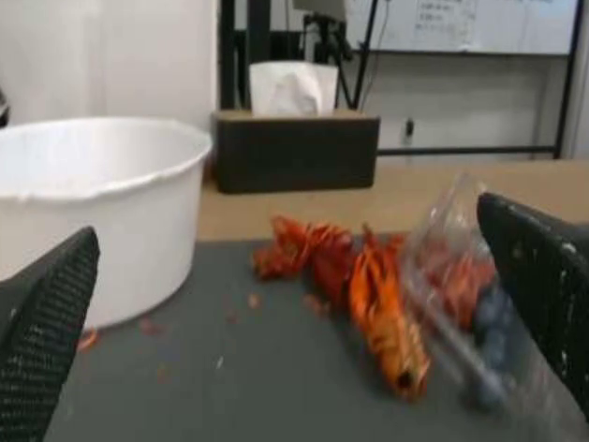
(1) What's the front-to-back distance from the spot at [145, 322] to the spot at [237, 277], relative to the camera in cm? Format: JSON
Solution: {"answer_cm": 7}
(2) What distance is the spot at [579, 311] from the camera at in cm? Format: JSON
Solution: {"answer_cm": 9}
(3) In three-dimensional space, how far apart are the spot at [145, 322] and the spot at [552, 125] in cm? Format: JSON
Solution: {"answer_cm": 343}
